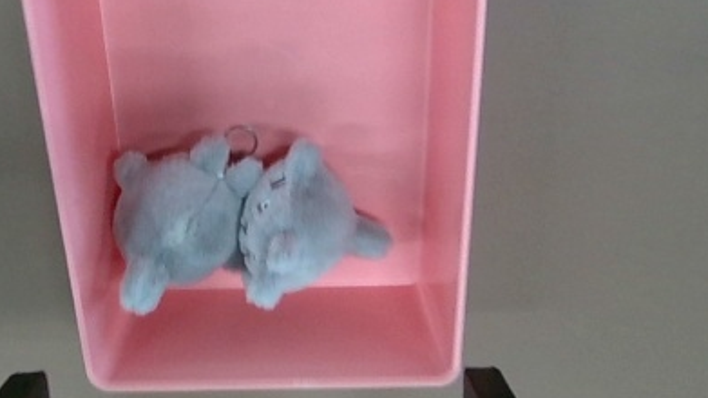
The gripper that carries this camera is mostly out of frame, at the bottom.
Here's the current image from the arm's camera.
**To aim straight at the pink bin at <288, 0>, how far up or down in the gripper frame should the gripper travel?
[a] down: 10.6 cm
[b] up: 10.6 cm**
[b]

**How far forward along the tool axis does the pink bin sit relative to the gripper's fingertips?
[a] 31.0 cm
[b] 58.5 cm**
[a]

**What's the spacing between the jaw tips and the grey toy at <180, 203>?
[a] 19.9 cm
[b] 9.1 cm
[c] 29.3 cm
[d] 13.4 cm**
[c]

**To get my fingers lined up with the pink bin, which way and how far do I move sideways?**
Right: 0.4 cm.

